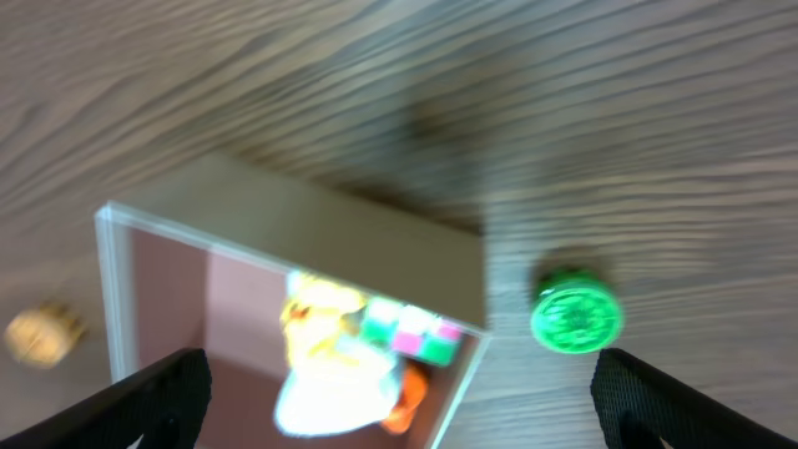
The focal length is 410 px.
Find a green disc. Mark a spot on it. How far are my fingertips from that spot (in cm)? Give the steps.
Where the fingertips would meet: pixel (394, 371), depth ≈ 9.5 cm
Green disc: pixel (577, 313), depth ≈ 24.4 cm
Ahead = object depth - fingertip depth = 24.4 - 9.5 = 14.9 cm
Right of the fingertips ≈ 11.1 cm
Down from the fingertips ≈ 2.0 cm
Total distance = sqrt(ahead^2 + right^2 + down^2) = sqrt(14.9^2 + 11.1^2 + 2.0^2) = 18.7 cm
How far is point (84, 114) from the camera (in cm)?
27.3
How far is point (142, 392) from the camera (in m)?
0.072
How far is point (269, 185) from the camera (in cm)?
25.1
